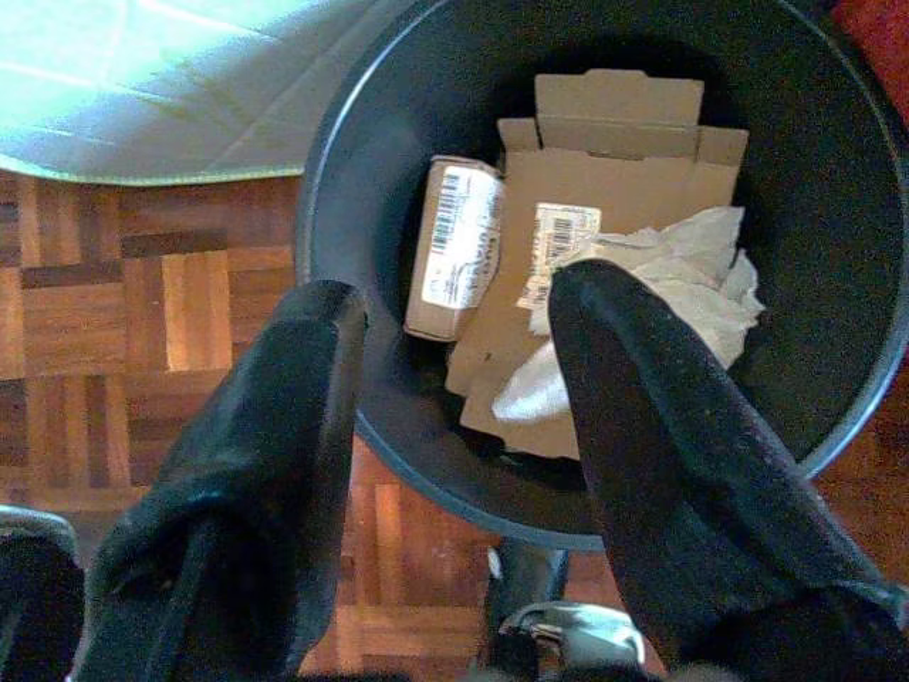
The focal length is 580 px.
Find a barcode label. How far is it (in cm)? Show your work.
Pixel: (462, 262)
Edge pixels: (454, 309), (478, 169)
Size in the image = sqrt((478 - 454)^2 + (309 - 169)^2) = 142 px
Real size: about 9.8 cm
Depth = focal length * real size / size in the image = 580 * 9.8 / 142 = 40.0 cm
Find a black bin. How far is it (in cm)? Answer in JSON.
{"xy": [421, 70], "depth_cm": 32.1}
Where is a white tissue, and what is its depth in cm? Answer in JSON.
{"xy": [683, 262], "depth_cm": 36.8}
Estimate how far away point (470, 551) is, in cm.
58.2
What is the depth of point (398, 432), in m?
0.332
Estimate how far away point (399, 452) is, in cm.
31.5
